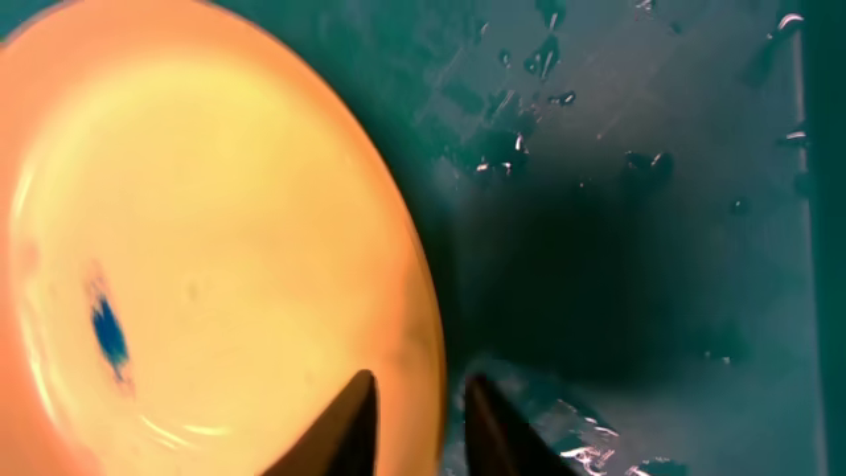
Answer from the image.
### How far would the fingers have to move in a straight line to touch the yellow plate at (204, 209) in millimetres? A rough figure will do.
My estimate: 86 mm.

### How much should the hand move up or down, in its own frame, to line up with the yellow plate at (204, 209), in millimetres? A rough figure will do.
It's 25 mm up in the gripper's frame.

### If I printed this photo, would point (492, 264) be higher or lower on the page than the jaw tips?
Point (492, 264) is higher in the photo.

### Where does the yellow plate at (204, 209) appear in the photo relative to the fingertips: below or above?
In the photo, the yellow plate at (204, 209) is above the fingertips.

